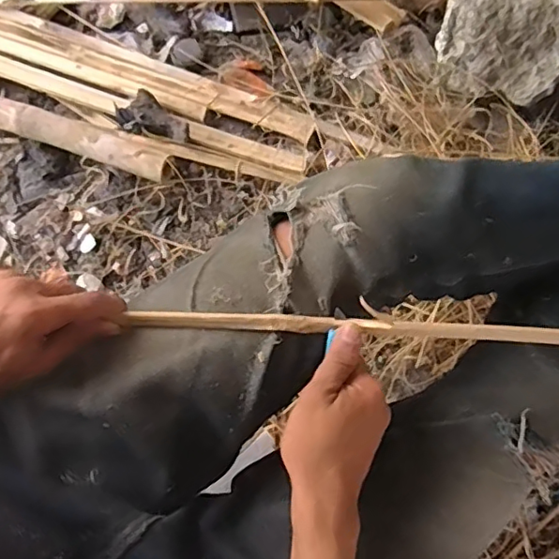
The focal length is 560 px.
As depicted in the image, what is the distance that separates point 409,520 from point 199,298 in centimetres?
24.7

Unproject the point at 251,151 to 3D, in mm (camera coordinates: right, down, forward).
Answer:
(-36, -173, 764)

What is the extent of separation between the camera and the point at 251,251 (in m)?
0.454

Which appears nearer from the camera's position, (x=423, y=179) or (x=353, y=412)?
(x=353, y=412)

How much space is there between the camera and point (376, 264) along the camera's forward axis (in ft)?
1.465

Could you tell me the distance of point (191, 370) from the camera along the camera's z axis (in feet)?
1.427

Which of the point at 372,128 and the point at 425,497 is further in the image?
the point at 372,128

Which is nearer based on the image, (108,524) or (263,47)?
(108,524)

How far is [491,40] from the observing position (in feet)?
2.385

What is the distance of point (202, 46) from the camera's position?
2.689 feet

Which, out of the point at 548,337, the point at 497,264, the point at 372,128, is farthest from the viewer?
the point at 372,128

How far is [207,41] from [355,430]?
0.642 meters

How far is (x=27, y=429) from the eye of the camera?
42.9 centimetres

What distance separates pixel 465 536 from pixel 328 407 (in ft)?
0.567

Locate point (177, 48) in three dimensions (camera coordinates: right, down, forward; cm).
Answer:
(-14.3, -32.9, 81.4)

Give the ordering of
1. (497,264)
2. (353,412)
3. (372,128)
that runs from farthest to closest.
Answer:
1. (372,128)
2. (497,264)
3. (353,412)

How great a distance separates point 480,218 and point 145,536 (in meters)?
0.380

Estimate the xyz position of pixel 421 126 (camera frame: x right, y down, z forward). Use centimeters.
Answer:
(18.8, -20.3, 73.2)

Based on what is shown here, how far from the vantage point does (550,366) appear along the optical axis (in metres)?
0.504

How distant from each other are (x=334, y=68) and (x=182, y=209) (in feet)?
0.989

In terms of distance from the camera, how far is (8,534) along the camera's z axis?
0.371 metres

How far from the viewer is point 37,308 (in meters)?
0.402

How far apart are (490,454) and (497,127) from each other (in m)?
0.493
